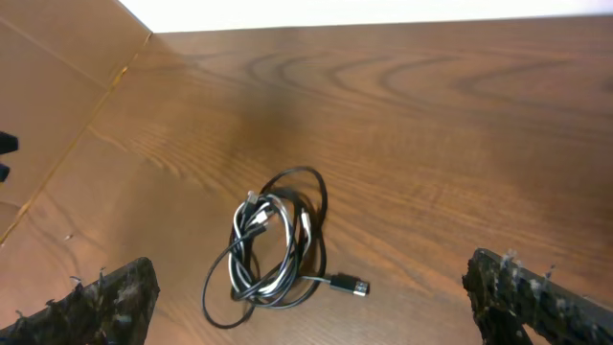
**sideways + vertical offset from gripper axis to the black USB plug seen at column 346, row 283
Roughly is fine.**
4 cm to the right, 18 cm down.

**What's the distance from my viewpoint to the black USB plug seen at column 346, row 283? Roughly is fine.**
33 cm.

